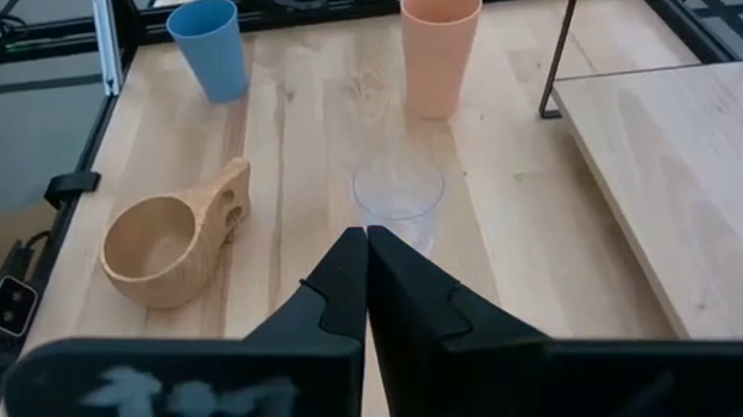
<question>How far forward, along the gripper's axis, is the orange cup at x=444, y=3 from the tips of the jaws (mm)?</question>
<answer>388 millimeters</answer>
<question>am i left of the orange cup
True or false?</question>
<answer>True</answer>
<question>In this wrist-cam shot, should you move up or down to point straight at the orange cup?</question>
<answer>Up</answer>
